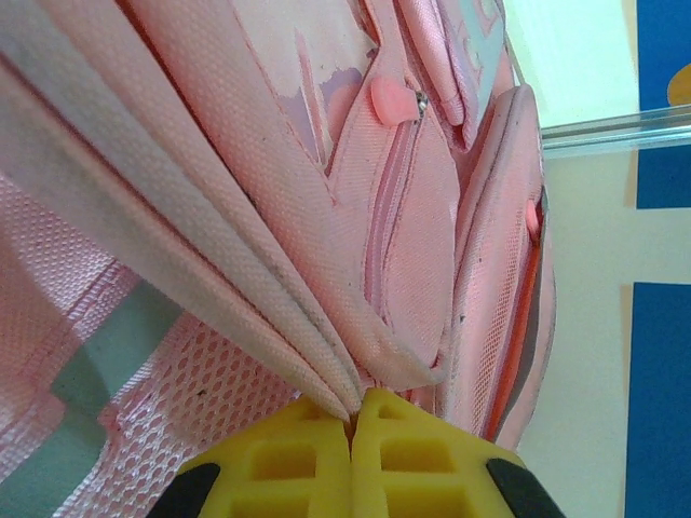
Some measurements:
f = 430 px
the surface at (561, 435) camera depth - 57.8 centimetres
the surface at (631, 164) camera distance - 64.0 centimetres
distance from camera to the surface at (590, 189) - 65.8 centimetres
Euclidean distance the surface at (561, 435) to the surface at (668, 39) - 51.5 centimetres
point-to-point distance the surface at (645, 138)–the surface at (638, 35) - 18.7 centimetres
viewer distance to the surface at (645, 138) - 62.9 centimetres
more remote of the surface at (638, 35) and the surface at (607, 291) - the surface at (607, 291)
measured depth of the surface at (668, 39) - 49.5 centimetres
